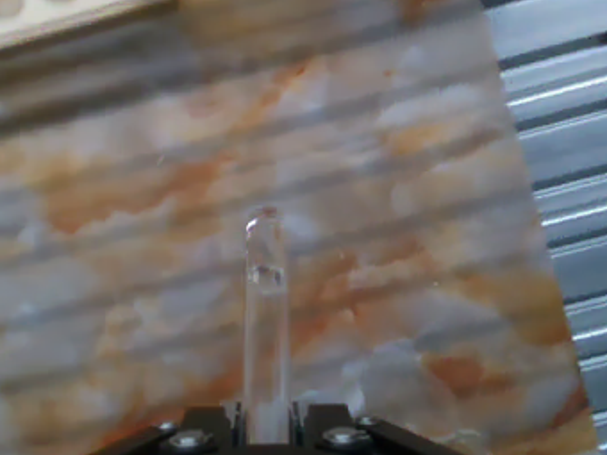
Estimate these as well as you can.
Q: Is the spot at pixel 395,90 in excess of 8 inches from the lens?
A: yes
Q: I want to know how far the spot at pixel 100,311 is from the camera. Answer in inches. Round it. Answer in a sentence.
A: From the lens, the spot at pixel 100,311 is about 20 inches away.
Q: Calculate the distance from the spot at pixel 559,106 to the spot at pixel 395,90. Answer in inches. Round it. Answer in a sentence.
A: The vector from the spot at pixel 559,106 to the spot at pixel 395,90 has a length of 4 inches.
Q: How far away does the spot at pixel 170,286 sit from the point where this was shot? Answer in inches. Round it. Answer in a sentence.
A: Looking through the camera, the spot at pixel 170,286 is about 20 inches away.
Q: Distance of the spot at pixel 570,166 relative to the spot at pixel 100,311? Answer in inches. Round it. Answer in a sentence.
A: The direct distance between the spot at pixel 100,311 and the spot at pixel 570,166 works out to 12 inches.
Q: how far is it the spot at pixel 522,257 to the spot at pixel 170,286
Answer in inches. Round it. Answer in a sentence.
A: Taking depth into account, the spot at pixel 522,257 and the spot at pixel 170,286 are 9 inches apart.
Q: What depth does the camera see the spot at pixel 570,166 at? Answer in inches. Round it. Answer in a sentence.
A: The distance between the lens and the spot at pixel 570,166 is 20 inches.
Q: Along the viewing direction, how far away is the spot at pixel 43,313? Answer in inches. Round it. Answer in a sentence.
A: The z-distance from the camera to the spot at pixel 43,313 is 20 inches.
